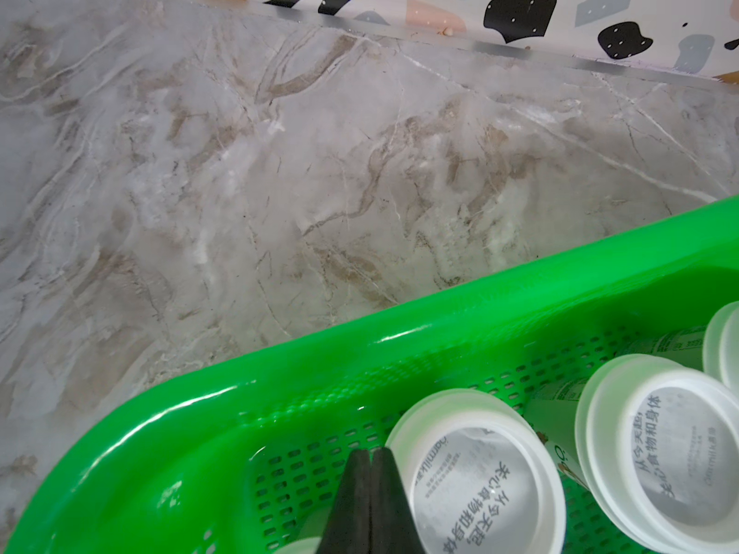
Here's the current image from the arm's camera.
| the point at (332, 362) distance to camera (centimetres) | 10.5 |
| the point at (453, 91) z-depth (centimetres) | 25.3 |
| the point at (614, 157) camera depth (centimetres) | 25.1 |
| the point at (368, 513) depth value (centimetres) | 6.7 |
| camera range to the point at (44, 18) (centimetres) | 23.9 |
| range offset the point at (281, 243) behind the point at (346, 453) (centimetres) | 3.2 |
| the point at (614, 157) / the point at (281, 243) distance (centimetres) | 26.7 |
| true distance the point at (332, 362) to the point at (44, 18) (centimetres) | 33.6 |
